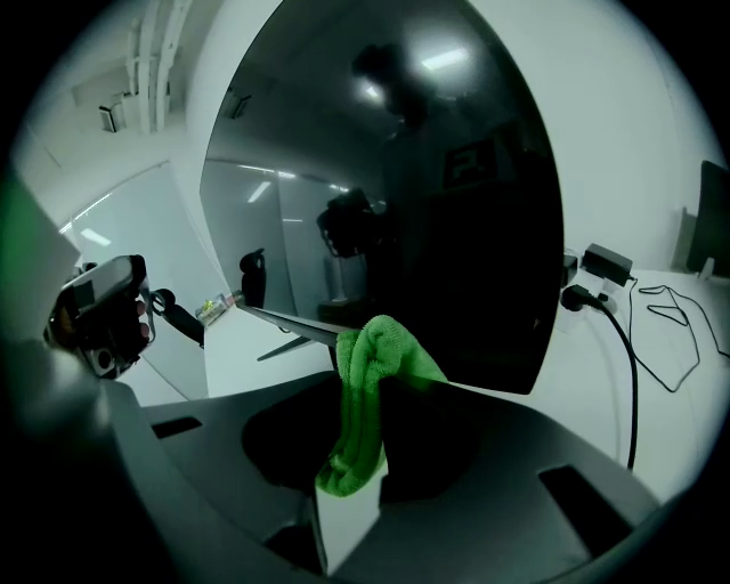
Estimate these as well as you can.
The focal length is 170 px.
Measure the spot at pixel (289, 345) to the spot at pixel (295, 345), straight line.
A. 2.0 cm
B. 0.9 cm
A.
Say whether the spot at pixel (373, 389) sits closer to the lens than the spot at pixel (289, 345) does.
A. No
B. Yes
B.
How far into the scene is the spot at pixel (264, 330), counting from the camera?
A. 13.3 cm
B. 25.8 cm
C. 50.0 cm
D. 97.0 cm
C.
how far away is the spot at pixel (211, 289) from the camera in this shot
A. 305.1 cm
B. 655.2 cm
C. 66.1 cm
D. 142.0 cm
D.
